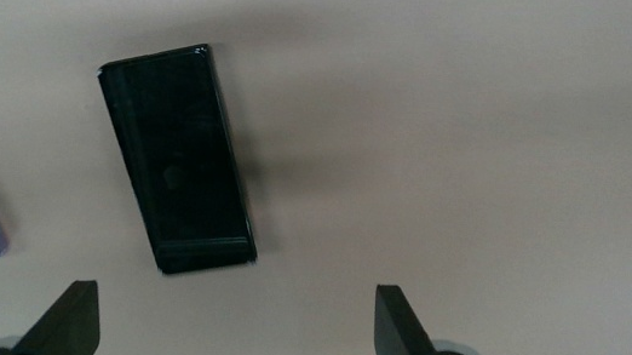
The physical width of the long thin black phone located at (162, 96) comes out to 7.1 cm.
